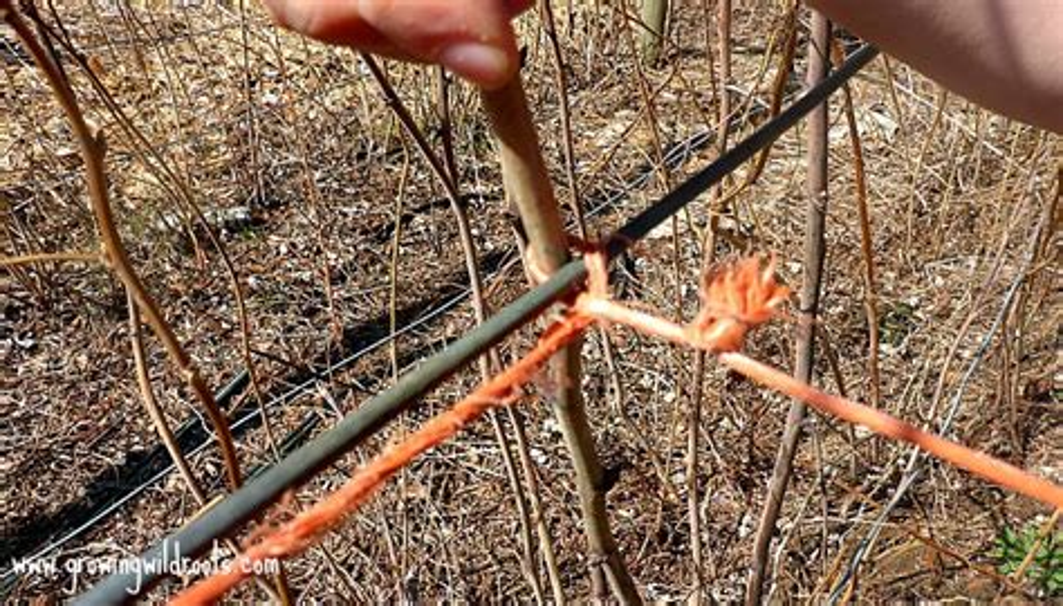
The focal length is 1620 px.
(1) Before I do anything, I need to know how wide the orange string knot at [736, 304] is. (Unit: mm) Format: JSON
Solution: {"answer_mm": 14}
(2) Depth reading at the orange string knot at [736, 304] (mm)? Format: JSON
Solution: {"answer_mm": 307}
